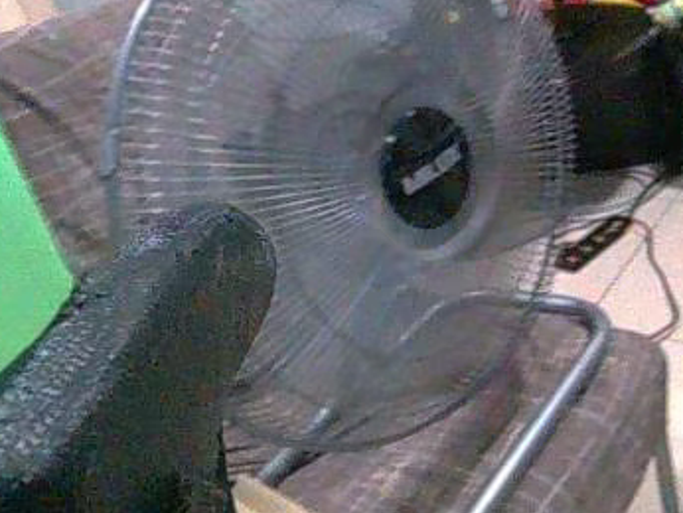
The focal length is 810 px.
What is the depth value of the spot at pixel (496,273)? 71.5 centimeters.
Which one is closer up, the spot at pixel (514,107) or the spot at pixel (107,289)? The spot at pixel (107,289).
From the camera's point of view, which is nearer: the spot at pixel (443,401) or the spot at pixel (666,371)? The spot at pixel (443,401).
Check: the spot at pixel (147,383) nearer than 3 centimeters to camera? No.
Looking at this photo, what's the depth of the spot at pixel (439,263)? 64.8 centimeters.
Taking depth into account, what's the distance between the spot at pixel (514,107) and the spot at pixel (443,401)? 26.6 centimeters.
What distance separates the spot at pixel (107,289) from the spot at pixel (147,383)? 1.1 centimeters.
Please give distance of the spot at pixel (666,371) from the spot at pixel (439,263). 34.0 centimeters.
